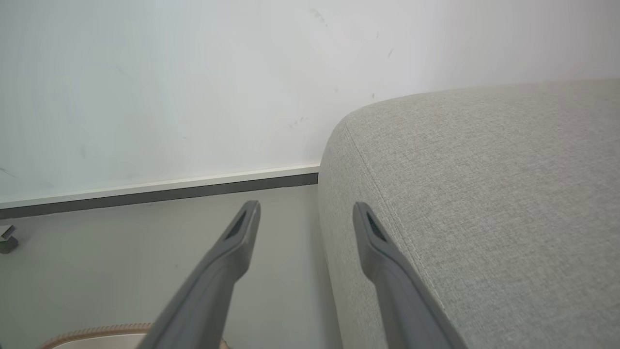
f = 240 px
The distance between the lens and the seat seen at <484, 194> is 17 cm.
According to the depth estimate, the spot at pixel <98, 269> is 54 cm from the camera.
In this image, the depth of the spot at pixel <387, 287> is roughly 7 cm.
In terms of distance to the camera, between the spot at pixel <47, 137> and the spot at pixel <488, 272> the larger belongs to the spot at pixel <47, 137>.
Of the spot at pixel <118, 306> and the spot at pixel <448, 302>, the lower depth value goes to the spot at pixel <448, 302>.
